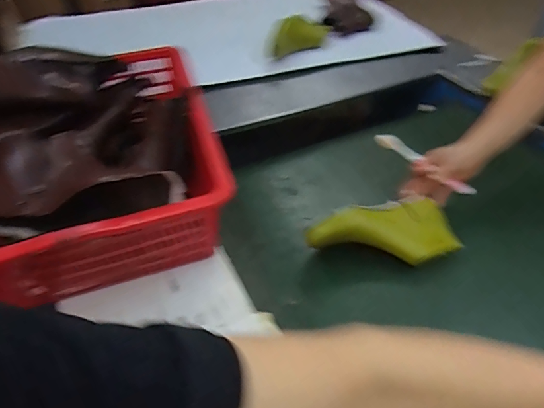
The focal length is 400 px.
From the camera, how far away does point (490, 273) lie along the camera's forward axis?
58.5 centimetres

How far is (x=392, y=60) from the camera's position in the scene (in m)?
1.12

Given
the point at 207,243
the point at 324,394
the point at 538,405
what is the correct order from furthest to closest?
1. the point at 207,243
2. the point at 538,405
3. the point at 324,394

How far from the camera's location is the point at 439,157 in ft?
2.21

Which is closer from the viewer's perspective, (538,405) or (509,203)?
(538,405)

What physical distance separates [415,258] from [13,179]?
0.57 m

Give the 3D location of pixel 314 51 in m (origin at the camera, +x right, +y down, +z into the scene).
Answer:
(0.118, -0.417, 1.101)

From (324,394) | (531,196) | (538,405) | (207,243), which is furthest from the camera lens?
(531,196)

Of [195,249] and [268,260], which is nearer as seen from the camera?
[195,249]

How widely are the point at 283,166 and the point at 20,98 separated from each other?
463 millimetres

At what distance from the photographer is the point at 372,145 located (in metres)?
0.82

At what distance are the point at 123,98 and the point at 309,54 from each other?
0.59 meters

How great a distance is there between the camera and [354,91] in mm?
1016

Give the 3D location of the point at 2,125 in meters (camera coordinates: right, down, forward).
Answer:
(-0.415, -0.120, 0.641)

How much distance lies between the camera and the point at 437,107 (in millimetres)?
1072

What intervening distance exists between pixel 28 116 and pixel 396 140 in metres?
0.61

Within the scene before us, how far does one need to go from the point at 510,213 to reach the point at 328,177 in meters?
0.39

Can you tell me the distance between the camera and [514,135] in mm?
693

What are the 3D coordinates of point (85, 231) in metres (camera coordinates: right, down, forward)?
(-0.208, 0.031, 0.458)

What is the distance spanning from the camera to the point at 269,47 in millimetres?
1061

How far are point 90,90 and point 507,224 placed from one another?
829 millimetres

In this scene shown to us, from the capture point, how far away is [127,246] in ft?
1.68

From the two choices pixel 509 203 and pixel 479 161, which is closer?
pixel 479 161
